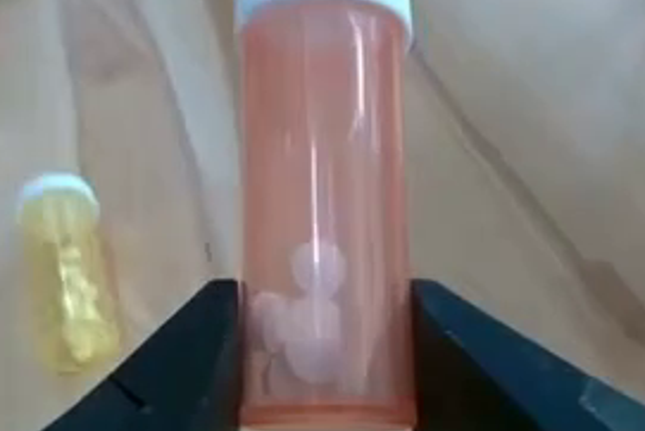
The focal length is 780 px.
<question>If a background remover erased everything farther away than the nearer of the orange bottle @ (324, 196) and the small yellow bottle @ (65, 265), would the orange bottle @ (324, 196) be erased? Return JSON.</question>
<answer>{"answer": "no"}</answer>
<question>Which side of the small yellow bottle @ (65, 265), left or right in the camera view, faces away from the orange bottle @ (324, 196)? Return JSON.</question>
<answer>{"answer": "left"}</answer>
<question>Taking x as the pixel column, increasing rightward, which object would argmin over x return: the orange bottle @ (324, 196) or the small yellow bottle @ (65, 265)? Return JSON.</question>
<answer>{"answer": "the small yellow bottle"}</answer>
